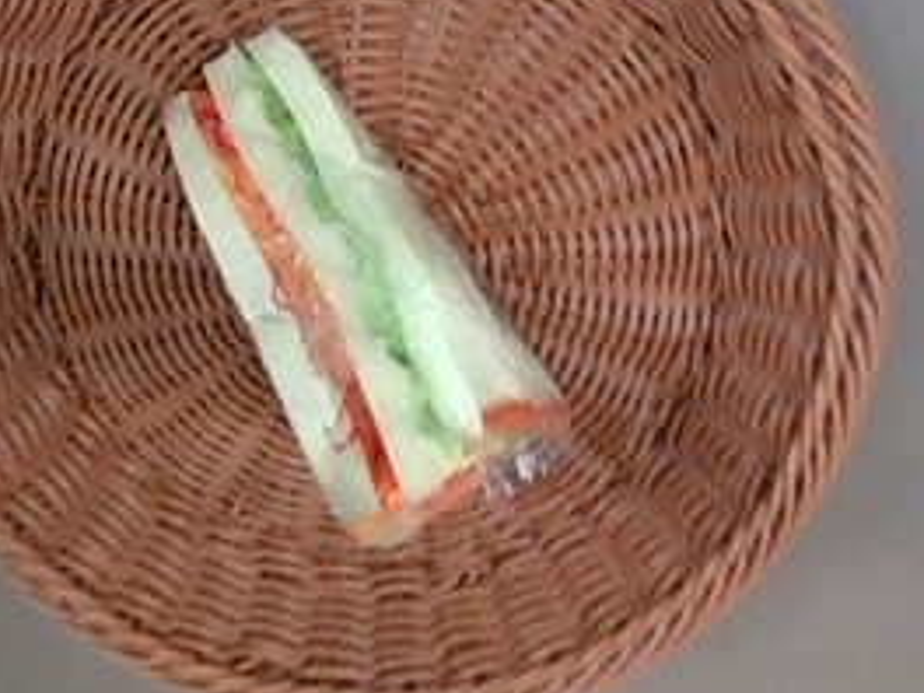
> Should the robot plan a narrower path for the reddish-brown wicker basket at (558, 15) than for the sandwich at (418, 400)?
no
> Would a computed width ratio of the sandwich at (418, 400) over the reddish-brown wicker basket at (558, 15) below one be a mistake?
no
